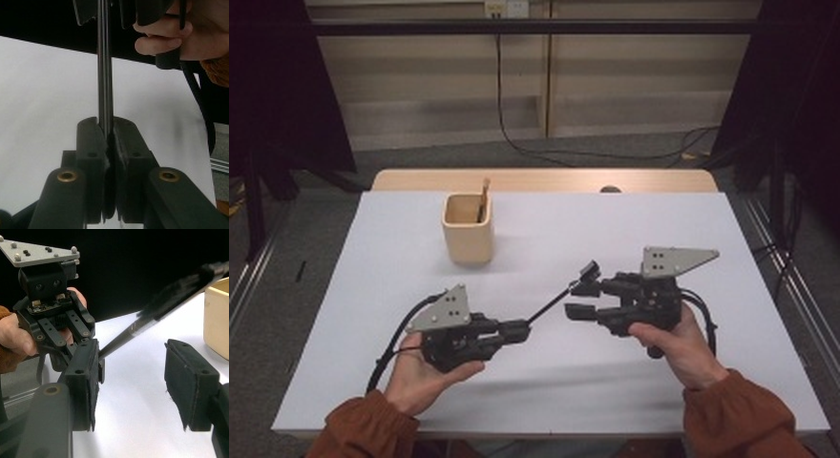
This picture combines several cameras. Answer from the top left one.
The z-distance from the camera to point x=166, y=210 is 0.059 m.
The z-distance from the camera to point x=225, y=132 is 1.654 m.
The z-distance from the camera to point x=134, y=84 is 0.445 m.
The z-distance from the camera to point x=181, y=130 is 0.344 m.
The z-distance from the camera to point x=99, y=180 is 0.075 m.
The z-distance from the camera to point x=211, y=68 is 0.312 m.
